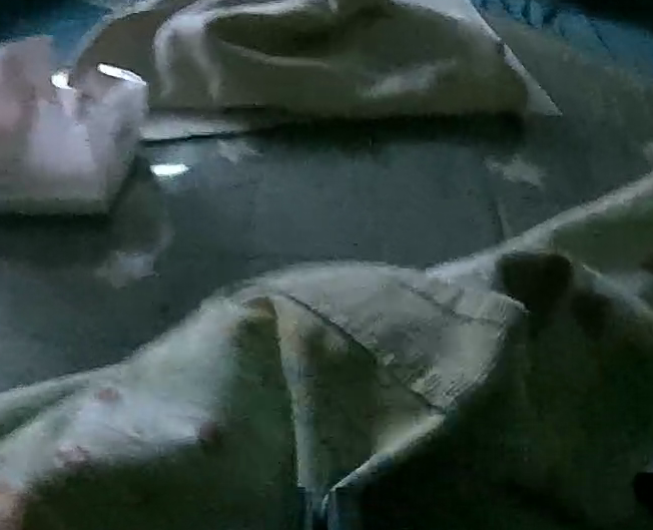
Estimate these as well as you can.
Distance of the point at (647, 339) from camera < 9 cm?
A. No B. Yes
A
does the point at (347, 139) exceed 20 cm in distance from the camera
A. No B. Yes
B
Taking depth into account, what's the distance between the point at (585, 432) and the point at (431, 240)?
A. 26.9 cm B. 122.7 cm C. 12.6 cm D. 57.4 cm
C
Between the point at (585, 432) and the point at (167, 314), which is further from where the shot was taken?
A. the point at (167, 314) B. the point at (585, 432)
A
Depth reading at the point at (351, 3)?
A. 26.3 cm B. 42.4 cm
B
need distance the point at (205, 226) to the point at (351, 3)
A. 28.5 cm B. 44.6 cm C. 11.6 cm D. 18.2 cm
D
